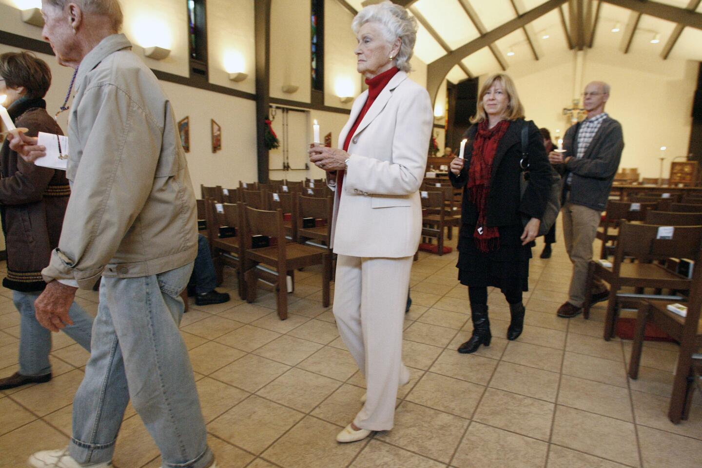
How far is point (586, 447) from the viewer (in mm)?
1575

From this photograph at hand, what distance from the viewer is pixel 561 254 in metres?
5.24

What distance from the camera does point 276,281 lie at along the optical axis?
3059 millimetres

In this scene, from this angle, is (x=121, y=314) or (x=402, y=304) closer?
(x=121, y=314)

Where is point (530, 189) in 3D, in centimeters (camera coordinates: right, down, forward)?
(94, -23, 214)

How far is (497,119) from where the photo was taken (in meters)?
2.22

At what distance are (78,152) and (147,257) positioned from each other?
1.03ft

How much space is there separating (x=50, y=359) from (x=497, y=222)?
8.45ft

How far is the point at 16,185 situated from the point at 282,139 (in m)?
8.21

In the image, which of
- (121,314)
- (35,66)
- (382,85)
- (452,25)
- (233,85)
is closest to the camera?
(121,314)

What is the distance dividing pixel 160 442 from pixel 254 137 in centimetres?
839

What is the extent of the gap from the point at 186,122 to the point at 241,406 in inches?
259

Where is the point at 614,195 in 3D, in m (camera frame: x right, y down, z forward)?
(5.46, -0.79, 8.45)

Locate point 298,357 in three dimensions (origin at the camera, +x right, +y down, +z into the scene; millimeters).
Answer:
(-301, 704, 2326)

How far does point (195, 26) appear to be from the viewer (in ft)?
25.1

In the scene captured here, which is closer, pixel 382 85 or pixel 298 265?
pixel 382 85

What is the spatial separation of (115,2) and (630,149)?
16.3 meters

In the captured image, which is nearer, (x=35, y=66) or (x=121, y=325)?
(x=121, y=325)

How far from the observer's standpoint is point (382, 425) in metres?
1.57

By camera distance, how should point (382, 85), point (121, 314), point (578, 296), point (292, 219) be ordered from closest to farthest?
point (121, 314)
point (382, 85)
point (578, 296)
point (292, 219)

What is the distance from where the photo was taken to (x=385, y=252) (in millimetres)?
1401

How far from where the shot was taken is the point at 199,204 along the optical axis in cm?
370

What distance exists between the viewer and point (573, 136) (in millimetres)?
3023
